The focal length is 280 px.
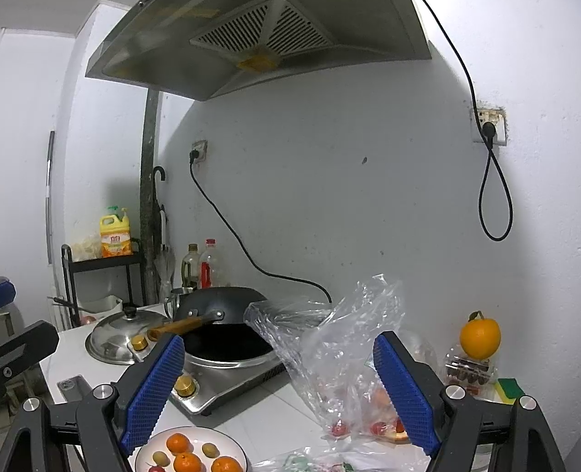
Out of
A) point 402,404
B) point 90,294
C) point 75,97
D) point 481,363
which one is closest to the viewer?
point 402,404

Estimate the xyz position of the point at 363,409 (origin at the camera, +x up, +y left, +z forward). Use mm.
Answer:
(-300, -132, 413)

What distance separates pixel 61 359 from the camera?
1.737ft

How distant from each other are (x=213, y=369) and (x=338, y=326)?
270 millimetres

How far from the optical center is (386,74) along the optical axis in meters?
0.654

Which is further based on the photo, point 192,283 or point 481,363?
point 192,283

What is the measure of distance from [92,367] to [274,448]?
51.5cm

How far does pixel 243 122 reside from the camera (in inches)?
36.81

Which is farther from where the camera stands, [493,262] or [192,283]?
[192,283]

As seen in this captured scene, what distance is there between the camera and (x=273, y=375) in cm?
60.7

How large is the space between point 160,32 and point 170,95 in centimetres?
73.4

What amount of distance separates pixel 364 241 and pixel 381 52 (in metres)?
0.537

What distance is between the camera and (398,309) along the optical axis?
452 millimetres

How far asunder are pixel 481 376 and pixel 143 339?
2.546 feet

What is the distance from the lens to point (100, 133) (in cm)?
104.5

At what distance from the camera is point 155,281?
119.1 cm

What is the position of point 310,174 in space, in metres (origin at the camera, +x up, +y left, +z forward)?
(0.180, -0.058, 0.805)

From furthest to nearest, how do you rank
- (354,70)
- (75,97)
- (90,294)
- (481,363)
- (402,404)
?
1. (90,294)
2. (75,97)
3. (354,70)
4. (481,363)
5. (402,404)

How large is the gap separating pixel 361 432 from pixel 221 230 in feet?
2.660

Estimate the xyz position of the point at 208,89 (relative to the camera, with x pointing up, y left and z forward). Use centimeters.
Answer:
(57.5, 31.0, 95.3)

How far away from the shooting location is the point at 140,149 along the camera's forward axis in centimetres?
119.5

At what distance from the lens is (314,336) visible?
0.437 metres

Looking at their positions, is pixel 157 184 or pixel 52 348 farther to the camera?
pixel 157 184
